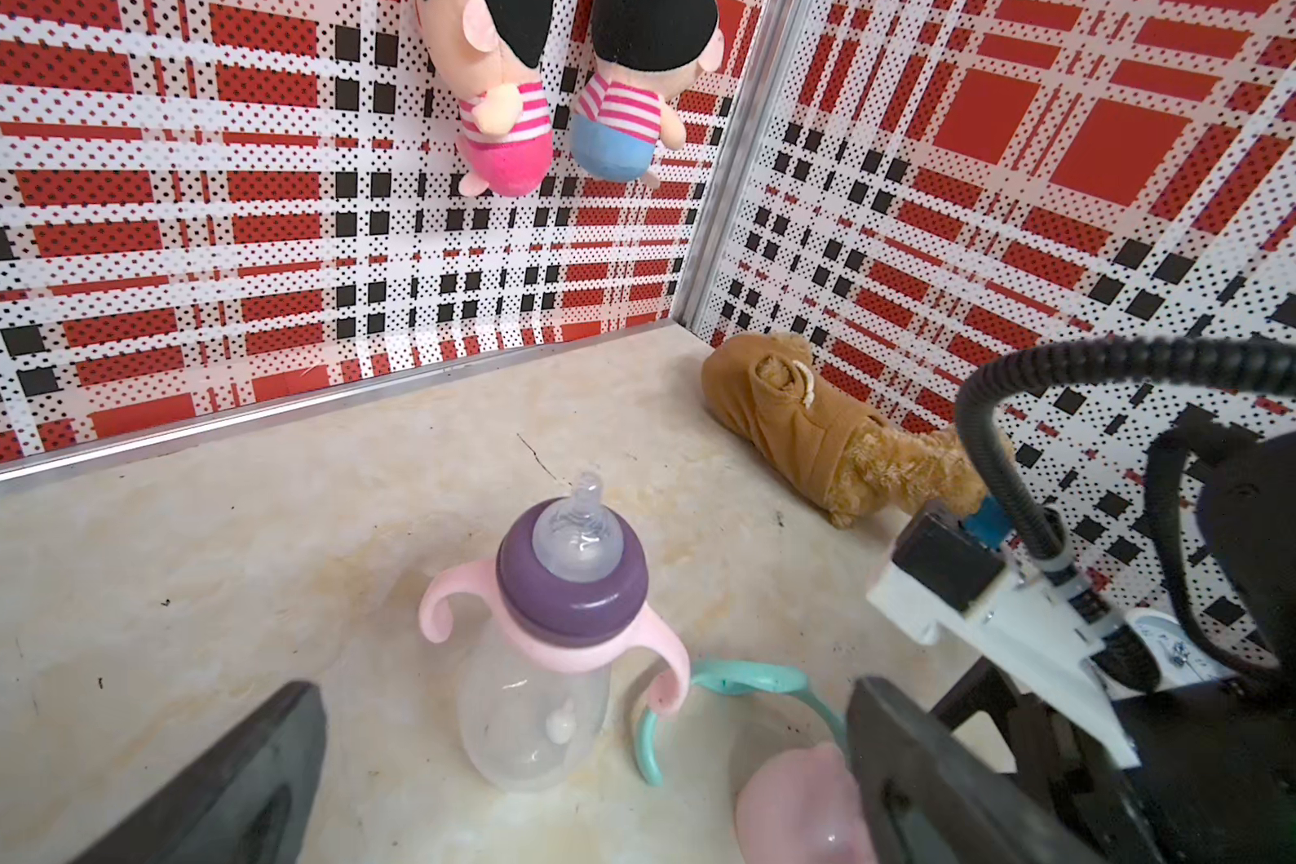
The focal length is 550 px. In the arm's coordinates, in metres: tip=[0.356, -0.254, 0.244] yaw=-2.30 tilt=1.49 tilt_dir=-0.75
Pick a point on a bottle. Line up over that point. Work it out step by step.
Bottle: at (565, 580)
Going straight down, the gripper lands: below the picture
Error right in the picture ≈ 0.009 m
Error up in the picture ≈ 0.091 m
Picture right, in the arm's axes = (cos(yaw), sin(yaw)) = (cos(-2.30), sin(-2.30)) = (-0.666, -0.746)
Picture up, in the arm's axes = (-sin(yaw), cos(yaw)) = (0.746, -0.666)
Move = error right × picture right + error up × picture up = 0.009 × (-0.666, -0.746) + 0.091 × (0.746, -0.666) = (0.062, -0.067) m
New position = tip + move = (0.356, -0.254) + (0.062, -0.067) = (0.418, -0.321) m
Distance to move = √(0.062² + (-0.067)²) = 0.091 m
Already lined up (within 0.02 m)? 0.091 ≥ 0.02, so no
